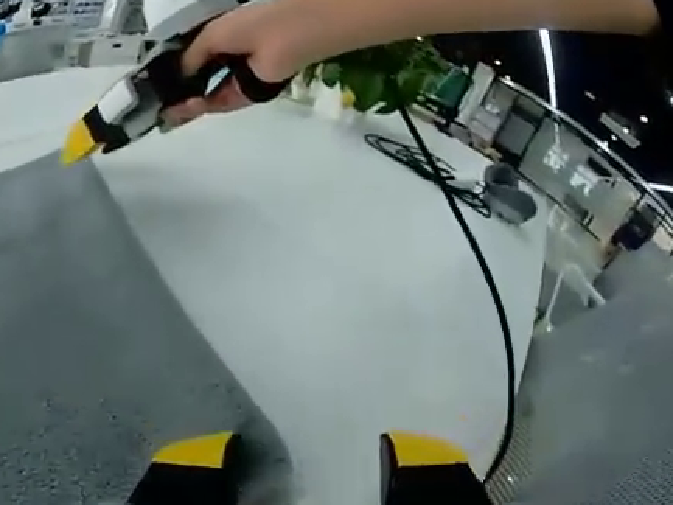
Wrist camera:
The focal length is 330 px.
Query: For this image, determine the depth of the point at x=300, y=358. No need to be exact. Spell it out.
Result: Eighteen centimetres
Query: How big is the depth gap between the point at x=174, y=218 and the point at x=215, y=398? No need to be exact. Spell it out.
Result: Ten centimetres
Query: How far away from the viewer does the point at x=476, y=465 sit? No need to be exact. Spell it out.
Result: Sixteen centimetres
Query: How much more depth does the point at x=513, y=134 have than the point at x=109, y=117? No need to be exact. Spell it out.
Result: Four hundred eighty-eight centimetres
